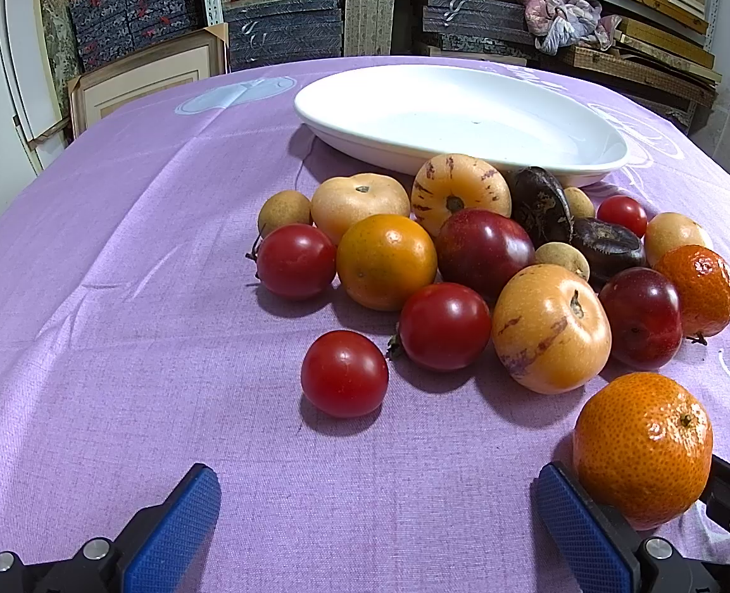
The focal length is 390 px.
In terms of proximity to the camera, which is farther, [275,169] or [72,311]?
[275,169]

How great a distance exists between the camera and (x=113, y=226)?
226 mm

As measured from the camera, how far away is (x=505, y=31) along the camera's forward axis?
3.524ft

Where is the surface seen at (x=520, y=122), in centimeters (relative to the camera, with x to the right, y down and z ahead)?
(13.9, -16.6, 31.6)

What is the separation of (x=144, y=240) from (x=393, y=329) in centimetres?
16.5

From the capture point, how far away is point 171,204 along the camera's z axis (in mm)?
237

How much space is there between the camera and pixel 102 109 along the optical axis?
107.8 centimetres

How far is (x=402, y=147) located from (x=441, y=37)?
1.255 m

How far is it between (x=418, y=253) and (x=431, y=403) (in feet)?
0.173

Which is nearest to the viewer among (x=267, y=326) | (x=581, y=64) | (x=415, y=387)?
(x=415, y=387)

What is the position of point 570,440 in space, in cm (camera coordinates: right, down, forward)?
(7.2, 4.8, 11.5)

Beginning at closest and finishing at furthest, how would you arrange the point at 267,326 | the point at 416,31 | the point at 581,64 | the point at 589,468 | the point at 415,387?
the point at 589,468 < the point at 415,387 < the point at 267,326 < the point at 581,64 < the point at 416,31

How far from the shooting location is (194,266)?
187 millimetres

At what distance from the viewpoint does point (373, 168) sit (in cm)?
24.7

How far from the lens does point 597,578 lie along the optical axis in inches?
2.26

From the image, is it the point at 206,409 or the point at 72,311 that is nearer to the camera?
the point at 206,409

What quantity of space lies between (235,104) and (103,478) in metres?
0.427

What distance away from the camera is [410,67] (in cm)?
35.7

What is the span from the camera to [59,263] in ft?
0.672

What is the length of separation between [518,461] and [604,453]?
0.036 metres

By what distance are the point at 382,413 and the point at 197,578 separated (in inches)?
3.24

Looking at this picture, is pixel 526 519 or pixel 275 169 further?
pixel 275 169

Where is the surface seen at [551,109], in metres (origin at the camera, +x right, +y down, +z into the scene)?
(0.175, -0.190, 0.317)
